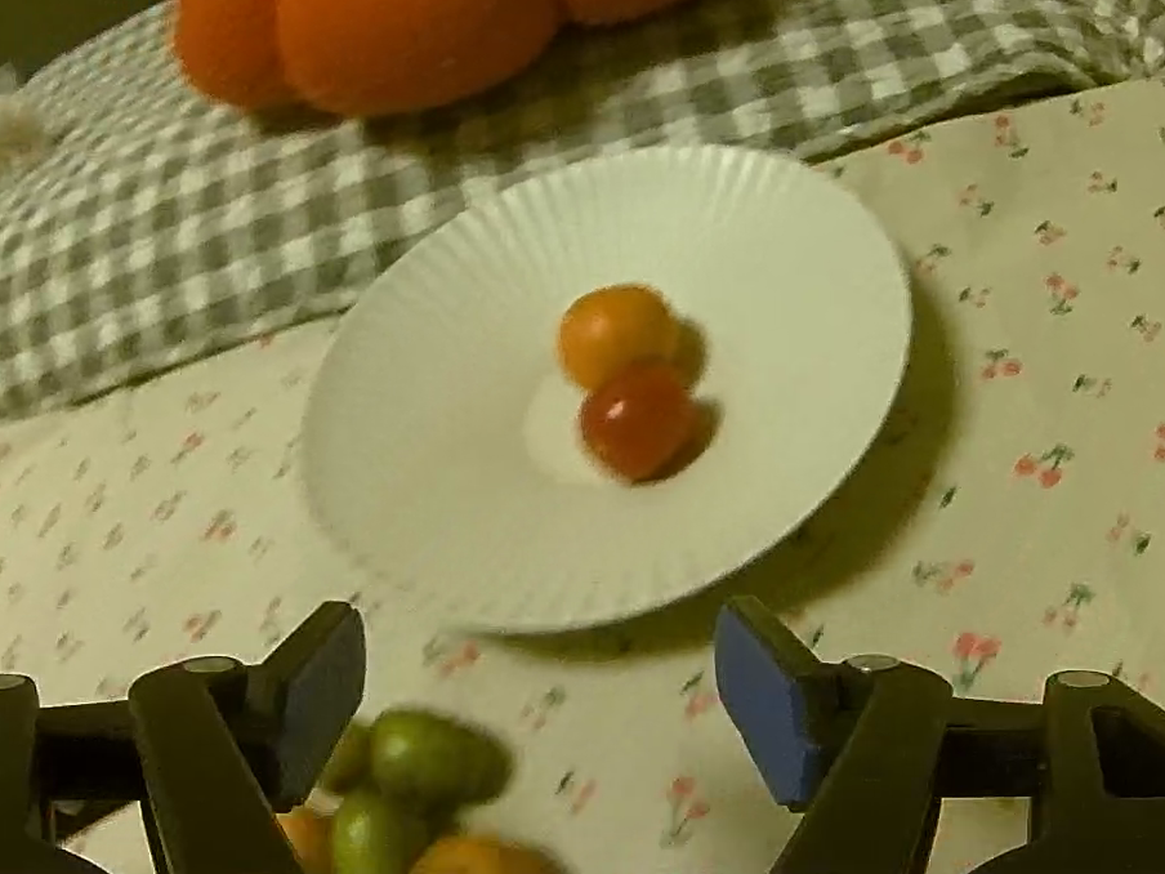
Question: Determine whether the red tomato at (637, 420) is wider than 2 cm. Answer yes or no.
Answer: yes

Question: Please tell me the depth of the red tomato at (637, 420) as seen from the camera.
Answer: 29.5 cm

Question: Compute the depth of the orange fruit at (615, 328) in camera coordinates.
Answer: 31.9 cm

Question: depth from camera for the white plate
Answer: 33.0 cm

